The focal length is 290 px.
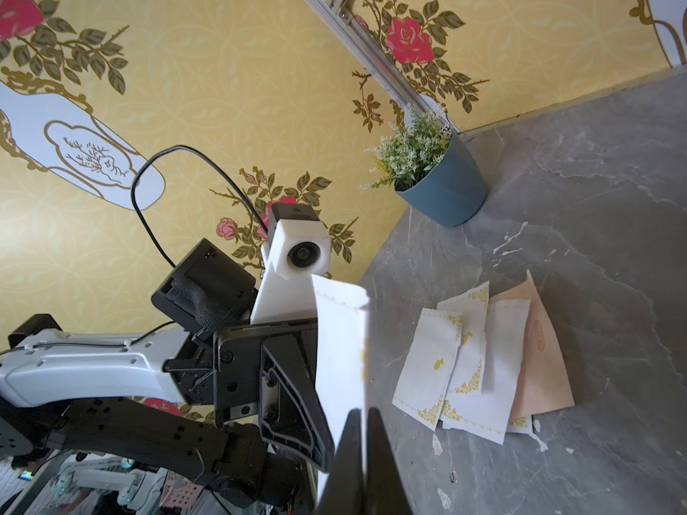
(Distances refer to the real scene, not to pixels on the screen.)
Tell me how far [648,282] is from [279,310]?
326mm

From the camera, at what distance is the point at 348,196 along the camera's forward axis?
76.3 cm

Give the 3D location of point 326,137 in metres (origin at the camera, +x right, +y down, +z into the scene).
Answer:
(-0.039, -0.276, 0.721)

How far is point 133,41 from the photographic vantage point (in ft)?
1.946

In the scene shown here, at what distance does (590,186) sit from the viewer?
350 mm

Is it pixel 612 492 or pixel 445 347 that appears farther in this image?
pixel 445 347

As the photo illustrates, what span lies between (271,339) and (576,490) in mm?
260

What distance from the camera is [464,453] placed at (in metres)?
0.301

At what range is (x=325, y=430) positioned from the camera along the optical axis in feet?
0.476

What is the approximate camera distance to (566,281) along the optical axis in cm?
31.0

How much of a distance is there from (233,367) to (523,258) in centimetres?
36.4

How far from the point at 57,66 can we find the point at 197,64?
9.35 inches

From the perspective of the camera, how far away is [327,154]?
28.70 inches

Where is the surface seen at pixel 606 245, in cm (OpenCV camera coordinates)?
(28.3, -1.2, 29.6)

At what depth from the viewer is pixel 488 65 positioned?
0.535 m

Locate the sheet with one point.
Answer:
(341, 347)

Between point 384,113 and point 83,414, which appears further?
point 384,113

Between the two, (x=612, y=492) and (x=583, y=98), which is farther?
(x=583, y=98)
